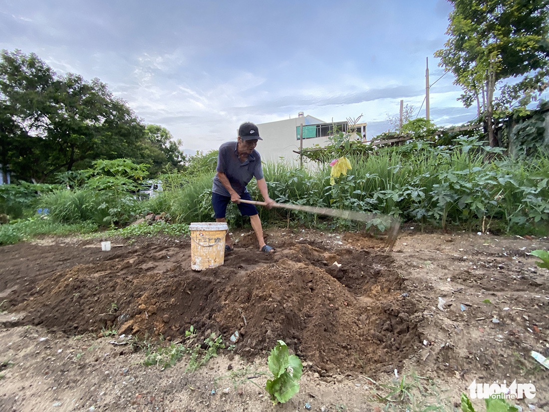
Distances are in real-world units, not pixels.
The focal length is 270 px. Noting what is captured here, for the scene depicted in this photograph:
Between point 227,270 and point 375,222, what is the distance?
6.15 ft

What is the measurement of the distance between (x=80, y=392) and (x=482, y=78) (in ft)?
25.0

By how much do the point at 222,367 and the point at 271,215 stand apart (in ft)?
9.80

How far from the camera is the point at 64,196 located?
21.6ft

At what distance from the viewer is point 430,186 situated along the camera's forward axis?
11.4ft

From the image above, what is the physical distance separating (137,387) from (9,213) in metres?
9.46

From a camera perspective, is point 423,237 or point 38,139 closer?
point 423,237

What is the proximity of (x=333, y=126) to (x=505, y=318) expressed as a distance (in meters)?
3.45

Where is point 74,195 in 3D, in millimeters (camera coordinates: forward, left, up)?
(6168, 4585, 252)

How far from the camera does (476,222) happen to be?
3.32m

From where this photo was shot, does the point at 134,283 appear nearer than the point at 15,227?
Yes

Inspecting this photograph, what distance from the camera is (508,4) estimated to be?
5.49 metres

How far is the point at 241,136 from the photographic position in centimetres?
288

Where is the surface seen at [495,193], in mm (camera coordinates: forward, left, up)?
(3264, -2680, 157)

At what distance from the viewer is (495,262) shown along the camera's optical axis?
7.85ft

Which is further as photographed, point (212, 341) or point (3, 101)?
point (3, 101)

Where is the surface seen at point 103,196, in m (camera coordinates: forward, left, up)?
(5.86, 3.72, 0.21)

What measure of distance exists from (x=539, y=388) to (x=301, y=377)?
3.18 ft

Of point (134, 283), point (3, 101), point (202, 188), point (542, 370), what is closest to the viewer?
point (542, 370)

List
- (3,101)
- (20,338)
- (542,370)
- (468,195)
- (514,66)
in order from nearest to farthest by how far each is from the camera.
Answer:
(542,370) → (20,338) → (468,195) → (514,66) → (3,101)

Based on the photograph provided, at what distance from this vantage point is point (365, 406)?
1.09 metres

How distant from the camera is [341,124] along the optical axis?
19.7 feet

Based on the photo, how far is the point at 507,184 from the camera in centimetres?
316
